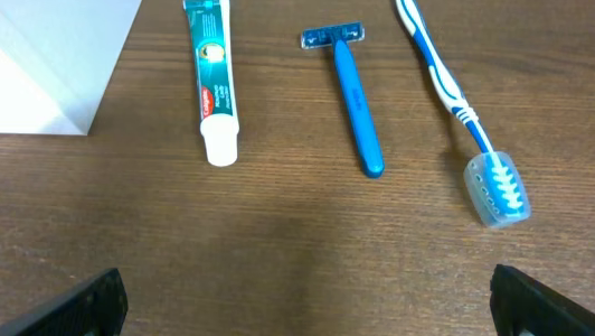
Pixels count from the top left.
> So how far is the spot at pixel column 587, row 176 from the spot at pixel column 148, row 102?
A. 10in B. 7in
A.
> Next, the distance between the spot at pixel column 522, row 329 and the spot at pixel column 38, row 170.
A. 10in B. 30in C. 21in D. 14in
A.
> Tell me the distance from the camera to the spot at pixel column 167, row 185.
A. 14in B. 8in
B.
> Measure the straight-line distance from the spot at pixel column 223, row 26 to the spot at pixel column 167, row 185.
A. 9in B. 2in C. 5in D. 17in
C.
> Tell me the distance from the camera to the spot at pixel column 38, row 170.
A. 9in B. 5in
A.
> Okay, how far behind the spot at pixel column 522, row 329 does the spot at pixel column 587, row 176 sit?
A. 3in B. 5in
B.
> Given the spot at pixel column 223, row 26 and the spot at pixel column 113, row 281, return the one closer to the camera.
A. the spot at pixel column 113, row 281 B. the spot at pixel column 223, row 26
A.
> what is distance of the spot at pixel column 148, row 102 to the camera
A. 3in B. 9in C. 5in D. 17in
B.
